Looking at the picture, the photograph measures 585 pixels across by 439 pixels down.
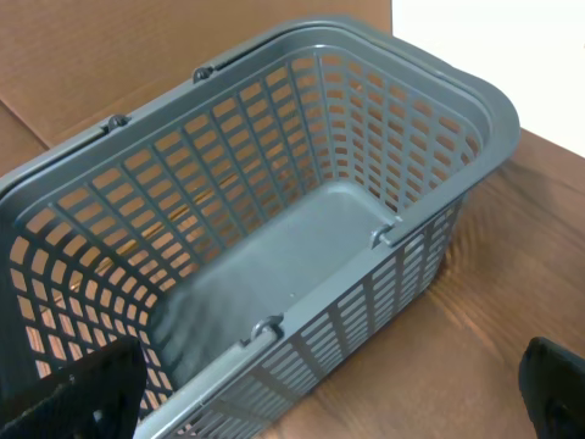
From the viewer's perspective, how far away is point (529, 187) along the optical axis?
22.46 inches

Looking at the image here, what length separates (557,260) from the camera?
497 millimetres

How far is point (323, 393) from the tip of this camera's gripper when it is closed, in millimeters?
420

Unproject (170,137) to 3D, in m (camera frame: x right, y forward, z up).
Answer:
(-0.129, 0.435, 0.088)

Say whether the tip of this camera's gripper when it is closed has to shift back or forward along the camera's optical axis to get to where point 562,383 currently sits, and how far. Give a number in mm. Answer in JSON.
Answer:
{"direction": "back", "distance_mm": 19}

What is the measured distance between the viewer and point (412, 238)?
0.277m

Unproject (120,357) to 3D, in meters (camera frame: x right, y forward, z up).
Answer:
(-0.039, 0.093, -0.031)

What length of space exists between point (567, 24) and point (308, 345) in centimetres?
52.8

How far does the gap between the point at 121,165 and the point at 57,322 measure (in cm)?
15.6

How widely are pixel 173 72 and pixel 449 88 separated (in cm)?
40.1

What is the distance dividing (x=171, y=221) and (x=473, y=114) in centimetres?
35.2

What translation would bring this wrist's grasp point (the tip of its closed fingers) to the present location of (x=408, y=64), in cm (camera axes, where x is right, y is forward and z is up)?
(10.3, 27.4, 18.2)

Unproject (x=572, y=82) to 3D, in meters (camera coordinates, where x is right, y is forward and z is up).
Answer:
(0.399, 0.527, 0.196)

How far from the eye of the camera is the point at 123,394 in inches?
3.74

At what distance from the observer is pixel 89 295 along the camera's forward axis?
0.467 m

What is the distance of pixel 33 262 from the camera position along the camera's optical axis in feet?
1.330

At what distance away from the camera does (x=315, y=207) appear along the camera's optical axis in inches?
24.29

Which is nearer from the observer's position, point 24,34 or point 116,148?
point 116,148

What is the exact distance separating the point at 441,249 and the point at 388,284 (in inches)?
3.61

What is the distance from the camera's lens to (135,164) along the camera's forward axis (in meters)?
0.430

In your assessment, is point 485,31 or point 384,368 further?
point 485,31

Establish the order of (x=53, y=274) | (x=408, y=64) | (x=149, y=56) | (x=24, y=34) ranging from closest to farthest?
(x=408, y=64) → (x=53, y=274) → (x=24, y=34) → (x=149, y=56)

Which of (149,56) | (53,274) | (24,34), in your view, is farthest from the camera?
(149,56)

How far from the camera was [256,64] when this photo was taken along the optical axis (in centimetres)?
43.3

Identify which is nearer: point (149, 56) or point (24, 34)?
point (24, 34)

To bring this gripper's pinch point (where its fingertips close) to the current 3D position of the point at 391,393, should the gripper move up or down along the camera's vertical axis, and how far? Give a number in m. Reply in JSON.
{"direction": "down", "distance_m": 0.171}

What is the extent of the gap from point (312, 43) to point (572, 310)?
0.449 meters
